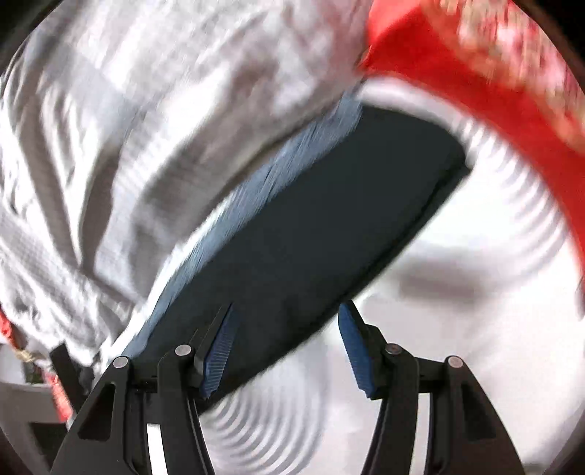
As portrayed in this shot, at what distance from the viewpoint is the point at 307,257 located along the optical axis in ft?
0.574

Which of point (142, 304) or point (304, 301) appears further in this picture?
point (142, 304)

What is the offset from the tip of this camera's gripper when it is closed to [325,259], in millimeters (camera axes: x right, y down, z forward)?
(29, -27, 38)

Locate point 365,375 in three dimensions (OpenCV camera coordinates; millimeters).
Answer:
(29, 48, 69)

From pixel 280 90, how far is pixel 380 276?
19.3 cm

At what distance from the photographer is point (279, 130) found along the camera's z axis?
21.5 cm

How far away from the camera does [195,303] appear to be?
233 millimetres

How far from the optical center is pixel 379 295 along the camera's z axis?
5.51 inches

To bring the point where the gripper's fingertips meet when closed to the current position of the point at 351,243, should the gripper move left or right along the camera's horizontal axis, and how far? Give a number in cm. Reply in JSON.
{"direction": "right", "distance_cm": 4.7}

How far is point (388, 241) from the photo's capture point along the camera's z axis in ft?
0.478

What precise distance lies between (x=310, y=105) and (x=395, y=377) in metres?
0.233

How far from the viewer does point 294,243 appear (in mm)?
183

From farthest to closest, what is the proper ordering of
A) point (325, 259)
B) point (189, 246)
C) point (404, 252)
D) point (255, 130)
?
point (189, 246) → point (255, 130) → point (325, 259) → point (404, 252)

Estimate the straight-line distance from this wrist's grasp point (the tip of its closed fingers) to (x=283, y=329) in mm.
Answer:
51

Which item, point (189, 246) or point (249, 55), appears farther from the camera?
point (189, 246)

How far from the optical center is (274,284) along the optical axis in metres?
0.184

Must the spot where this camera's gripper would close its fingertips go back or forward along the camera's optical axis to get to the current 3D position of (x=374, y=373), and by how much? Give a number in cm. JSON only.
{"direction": "back", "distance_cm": 6.4}

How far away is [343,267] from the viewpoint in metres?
0.159

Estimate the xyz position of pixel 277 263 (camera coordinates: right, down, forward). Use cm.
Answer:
(-0.7, 1.5, 18.8)

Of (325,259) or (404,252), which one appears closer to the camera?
(404,252)

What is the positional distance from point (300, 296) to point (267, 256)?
0.157ft

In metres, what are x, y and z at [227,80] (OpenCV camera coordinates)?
(-0.056, -0.159, 0.167)

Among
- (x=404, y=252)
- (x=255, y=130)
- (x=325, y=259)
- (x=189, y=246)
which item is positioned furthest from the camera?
(x=189, y=246)

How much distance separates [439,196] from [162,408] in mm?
187

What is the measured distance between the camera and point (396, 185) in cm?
15.0

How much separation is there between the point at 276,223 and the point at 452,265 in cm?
14.5

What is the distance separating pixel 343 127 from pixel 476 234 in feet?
0.491
